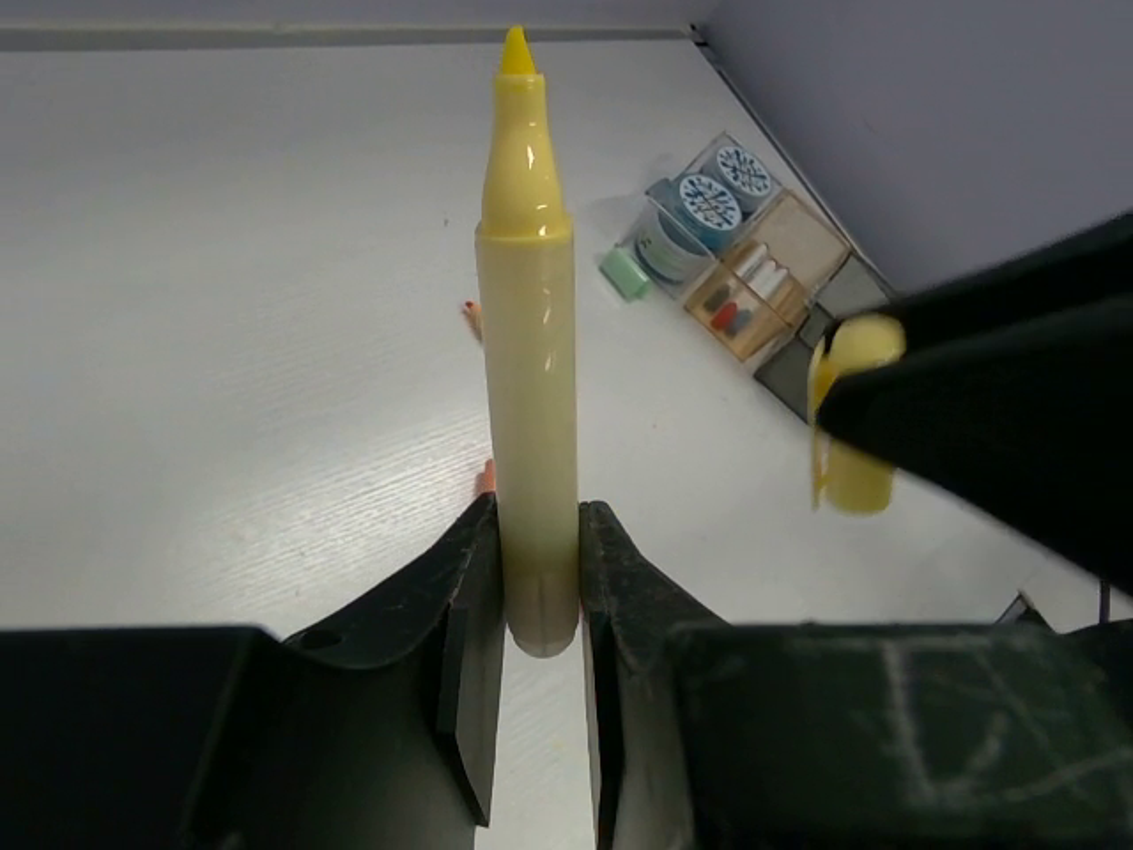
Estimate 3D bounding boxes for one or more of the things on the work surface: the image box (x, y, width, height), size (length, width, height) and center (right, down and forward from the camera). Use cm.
green eraser: [600, 246, 50, 55], [4.4, 1.7, 2.1], [4.8, -12.4, 57.9] cm

